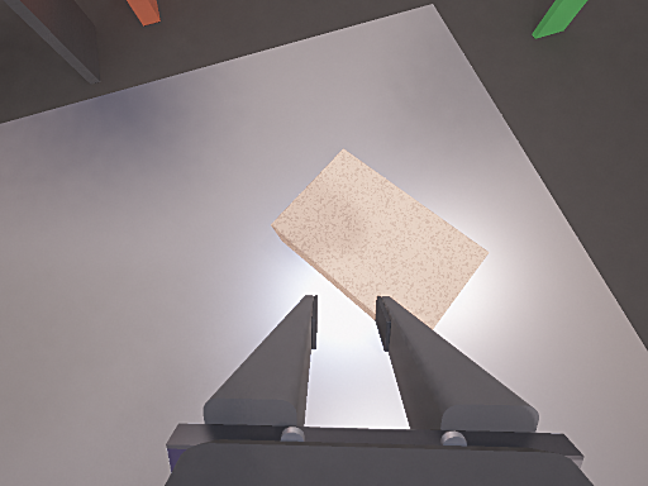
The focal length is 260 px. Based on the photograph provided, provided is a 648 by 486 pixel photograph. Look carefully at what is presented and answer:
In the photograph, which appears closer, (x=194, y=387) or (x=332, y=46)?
(x=194, y=387)

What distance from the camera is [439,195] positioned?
28.3cm

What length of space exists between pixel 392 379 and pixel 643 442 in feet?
0.68

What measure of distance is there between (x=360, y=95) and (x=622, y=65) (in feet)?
5.65

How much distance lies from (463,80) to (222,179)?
0.32 metres

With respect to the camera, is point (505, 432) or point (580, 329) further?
point (580, 329)

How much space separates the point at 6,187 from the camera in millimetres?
308

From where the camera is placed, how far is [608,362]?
0.23 meters

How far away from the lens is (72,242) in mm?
286

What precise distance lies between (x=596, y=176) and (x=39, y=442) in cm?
165.6

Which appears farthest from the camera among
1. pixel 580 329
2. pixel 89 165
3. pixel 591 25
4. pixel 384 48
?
pixel 591 25

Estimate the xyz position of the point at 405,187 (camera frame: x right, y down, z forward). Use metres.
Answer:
(0.089, -0.060, 0.287)

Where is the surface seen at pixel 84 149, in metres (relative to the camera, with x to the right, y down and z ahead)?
(-0.289, -0.112, 0.318)

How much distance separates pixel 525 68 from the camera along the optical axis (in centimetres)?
122.9

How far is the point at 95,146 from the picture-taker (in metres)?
0.32

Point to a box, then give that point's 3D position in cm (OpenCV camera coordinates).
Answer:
(377, 241), at (4.5, -0.2, 21.9)

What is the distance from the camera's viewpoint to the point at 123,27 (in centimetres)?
141.0

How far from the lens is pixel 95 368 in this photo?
0.25 m
